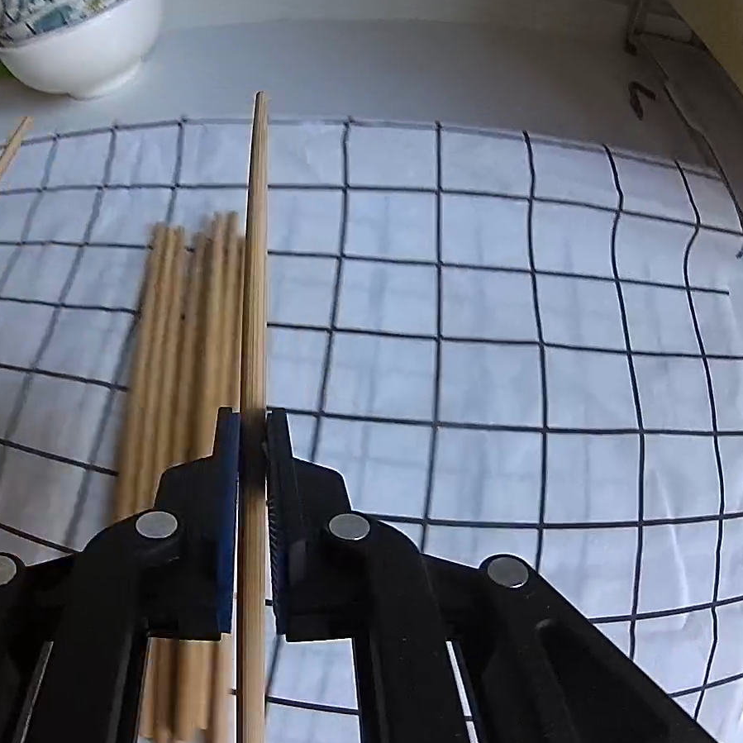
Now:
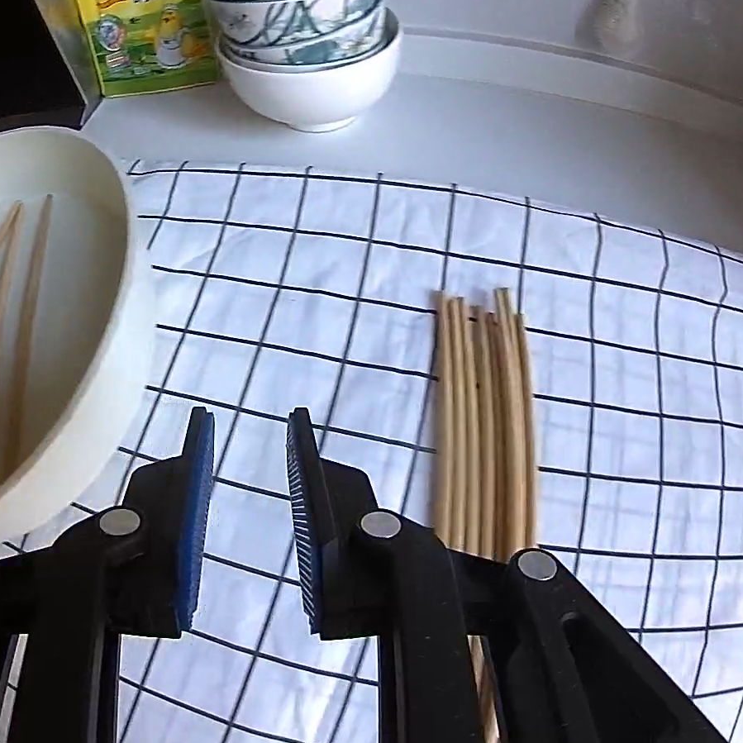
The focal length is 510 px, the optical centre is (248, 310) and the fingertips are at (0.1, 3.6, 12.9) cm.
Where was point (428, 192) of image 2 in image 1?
[159, 129]
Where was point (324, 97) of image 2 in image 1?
[75, 61]
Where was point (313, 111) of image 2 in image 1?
[74, 77]
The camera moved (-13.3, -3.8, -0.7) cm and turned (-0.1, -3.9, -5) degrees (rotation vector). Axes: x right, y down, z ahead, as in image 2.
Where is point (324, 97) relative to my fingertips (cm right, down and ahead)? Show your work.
In image 1: (75, 61)
Lens distortion: too large to triangulate
Estimated depth ≈ 31.4 cm
Right of the camera ≈ 5.0 cm
Down from the camera ≈ -14.2 cm
From the fingertips = (right, down, depth) - fingertips = (5.0, -14.2, 31.4) - (0.1, 3.6, 12.9) = (4.9, -17.8, 18.5) cm
Would closing now pinch that exact spot? no
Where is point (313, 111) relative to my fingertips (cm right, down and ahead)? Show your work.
In image 1: (74, 77)
Lens distortion: too large to triangulate
Estimated depth ≈ 33.1 cm
Right of the camera ≈ 4.5 cm
Down from the camera ≈ -13.7 cm
From the fingertips = (right, down, depth) - fingertips = (4.5, -13.7, 33.1) - (0.1, 3.6, 12.9) = (4.4, -17.3, 20.2) cm
Would closing now pinch that exact spot? no
